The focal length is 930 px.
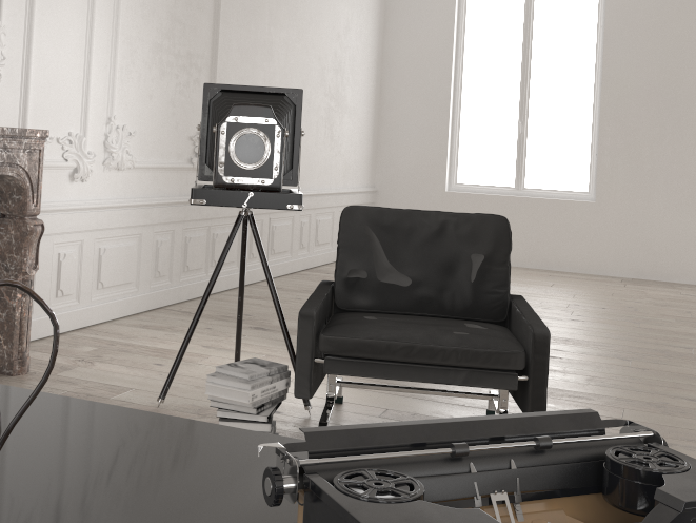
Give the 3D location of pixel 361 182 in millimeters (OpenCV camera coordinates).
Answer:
(164, -938, 11147)

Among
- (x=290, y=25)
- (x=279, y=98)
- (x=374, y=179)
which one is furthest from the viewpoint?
(x=374, y=179)

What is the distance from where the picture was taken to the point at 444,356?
144 inches

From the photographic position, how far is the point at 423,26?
37.0 ft

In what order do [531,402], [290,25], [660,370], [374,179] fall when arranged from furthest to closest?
1. [374,179]
2. [290,25]
3. [660,370]
4. [531,402]

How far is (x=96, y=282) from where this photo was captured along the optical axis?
6073 mm

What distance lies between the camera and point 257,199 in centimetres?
422

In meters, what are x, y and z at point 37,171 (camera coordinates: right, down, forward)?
(-1.57, -0.45, 4.63)

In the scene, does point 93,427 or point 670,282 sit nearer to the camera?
point 93,427

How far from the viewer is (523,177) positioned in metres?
11.2

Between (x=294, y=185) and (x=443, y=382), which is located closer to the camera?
(x=443, y=382)

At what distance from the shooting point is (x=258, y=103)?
4.49m

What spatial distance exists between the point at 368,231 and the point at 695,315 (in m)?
4.83

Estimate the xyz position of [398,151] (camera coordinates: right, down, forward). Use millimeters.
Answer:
(629, -1363, 11528)

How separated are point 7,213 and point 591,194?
781cm

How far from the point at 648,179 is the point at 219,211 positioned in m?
5.38

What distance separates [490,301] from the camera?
4.34 metres

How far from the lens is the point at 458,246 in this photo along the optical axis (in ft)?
14.4

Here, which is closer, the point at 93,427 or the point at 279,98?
the point at 93,427

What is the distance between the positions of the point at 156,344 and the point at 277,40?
3753 mm

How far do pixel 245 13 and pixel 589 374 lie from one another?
411cm

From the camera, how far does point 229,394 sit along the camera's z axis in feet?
11.6

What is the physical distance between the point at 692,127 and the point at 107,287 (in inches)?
278
